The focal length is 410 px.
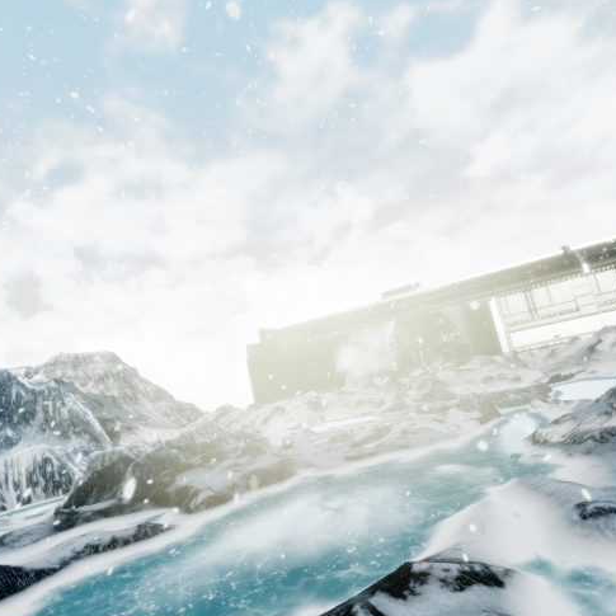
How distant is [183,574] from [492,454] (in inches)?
187

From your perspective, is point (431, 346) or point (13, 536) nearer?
point (13, 536)

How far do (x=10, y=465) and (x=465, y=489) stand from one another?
11688 mm

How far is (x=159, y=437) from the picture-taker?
55.6 feet

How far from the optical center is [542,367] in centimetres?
1532

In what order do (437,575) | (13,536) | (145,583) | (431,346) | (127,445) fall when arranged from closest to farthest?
(437,575)
(145,583)
(13,536)
(127,445)
(431,346)

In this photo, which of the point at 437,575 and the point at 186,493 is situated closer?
the point at 437,575

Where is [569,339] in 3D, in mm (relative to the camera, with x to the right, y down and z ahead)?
(10452, 1339, 16211)

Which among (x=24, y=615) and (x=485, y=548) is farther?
(x=24, y=615)

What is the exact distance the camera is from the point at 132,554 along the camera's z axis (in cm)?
482

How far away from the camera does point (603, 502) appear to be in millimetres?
3203

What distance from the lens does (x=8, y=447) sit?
1357cm

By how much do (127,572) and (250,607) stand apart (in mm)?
2104

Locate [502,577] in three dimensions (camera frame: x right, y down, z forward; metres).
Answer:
(1.25, 1.74, 2.55)

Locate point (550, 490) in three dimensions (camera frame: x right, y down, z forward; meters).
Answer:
(2.31, 1.76, 3.81)

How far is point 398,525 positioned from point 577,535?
2075 mm

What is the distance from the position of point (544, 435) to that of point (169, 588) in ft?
17.1

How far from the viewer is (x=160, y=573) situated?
181 inches

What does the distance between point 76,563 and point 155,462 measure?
310cm

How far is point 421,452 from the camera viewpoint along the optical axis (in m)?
6.96

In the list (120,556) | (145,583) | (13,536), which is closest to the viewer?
(145,583)

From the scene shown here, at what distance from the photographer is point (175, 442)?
28.5 ft

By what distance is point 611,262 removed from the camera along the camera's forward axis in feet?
58.9
